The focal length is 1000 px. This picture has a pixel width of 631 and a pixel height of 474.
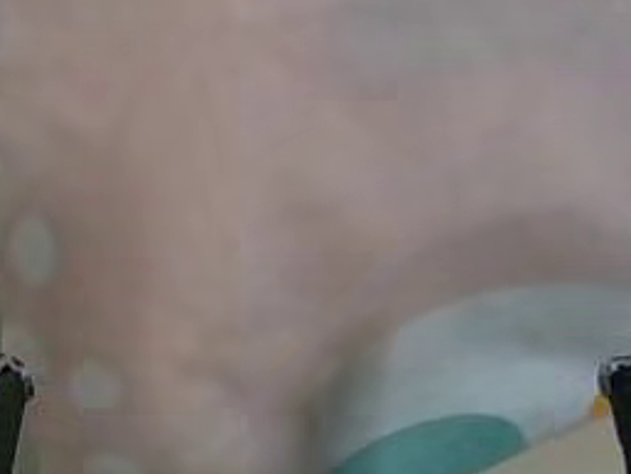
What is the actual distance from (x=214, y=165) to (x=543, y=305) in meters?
0.06

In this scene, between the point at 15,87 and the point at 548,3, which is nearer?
the point at 548,3

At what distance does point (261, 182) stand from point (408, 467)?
0.06 meters

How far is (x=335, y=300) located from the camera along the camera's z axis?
0.15m

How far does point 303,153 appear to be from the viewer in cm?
14.6

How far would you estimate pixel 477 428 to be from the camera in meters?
0.17

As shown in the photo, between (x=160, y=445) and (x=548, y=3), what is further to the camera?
(x=160, y=445)

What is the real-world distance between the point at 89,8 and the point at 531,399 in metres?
0.10

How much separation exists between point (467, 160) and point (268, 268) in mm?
34

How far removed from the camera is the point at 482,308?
156 millimetres

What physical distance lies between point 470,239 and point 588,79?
2.8 cm

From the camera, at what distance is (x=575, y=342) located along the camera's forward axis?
0.16m

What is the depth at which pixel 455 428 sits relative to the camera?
0.17 m

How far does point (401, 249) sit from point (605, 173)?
0.101 ft

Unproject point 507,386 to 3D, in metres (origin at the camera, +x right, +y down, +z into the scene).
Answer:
(0.031, 0.024, 0.165)

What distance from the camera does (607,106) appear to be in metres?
0.14

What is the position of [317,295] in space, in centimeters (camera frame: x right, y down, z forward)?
(0.0, 0.9, 15.4)

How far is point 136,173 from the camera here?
15.7 cm

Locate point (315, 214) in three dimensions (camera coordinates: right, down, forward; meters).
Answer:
(0.000, -0.003, 0.149)

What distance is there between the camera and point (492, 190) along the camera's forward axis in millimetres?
146
